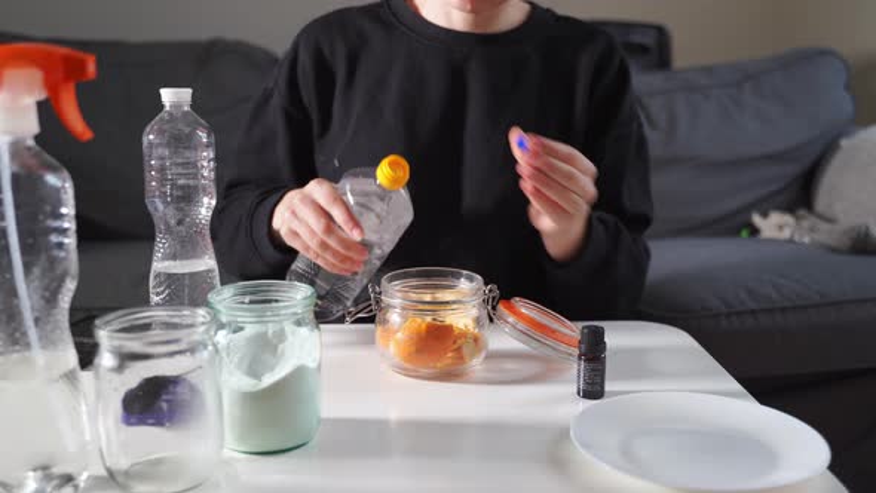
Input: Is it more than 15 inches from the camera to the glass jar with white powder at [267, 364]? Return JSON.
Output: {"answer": true}
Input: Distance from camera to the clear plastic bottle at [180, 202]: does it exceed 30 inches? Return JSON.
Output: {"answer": true}
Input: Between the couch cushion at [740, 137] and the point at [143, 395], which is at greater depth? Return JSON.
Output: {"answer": "couch cushion at [740, 137]"}
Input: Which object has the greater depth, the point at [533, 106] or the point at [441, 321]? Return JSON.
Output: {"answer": "point at [533, 106]"}
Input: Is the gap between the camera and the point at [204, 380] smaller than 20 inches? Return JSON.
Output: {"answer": false}
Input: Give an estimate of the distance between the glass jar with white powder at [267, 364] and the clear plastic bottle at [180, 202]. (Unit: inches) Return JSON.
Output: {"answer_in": 20}
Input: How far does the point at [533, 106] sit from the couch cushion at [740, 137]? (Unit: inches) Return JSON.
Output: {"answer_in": 33}
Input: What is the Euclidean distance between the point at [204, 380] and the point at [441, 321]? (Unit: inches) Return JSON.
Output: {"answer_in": 10}
